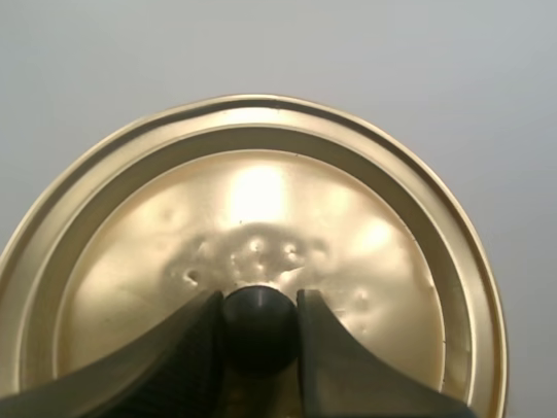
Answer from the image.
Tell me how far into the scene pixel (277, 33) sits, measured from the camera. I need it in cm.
30.9cm.

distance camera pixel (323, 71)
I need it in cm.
Its depth is about 30.8cm.

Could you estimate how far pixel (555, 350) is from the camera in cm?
Roughly 33.1cm from the viewpoint.

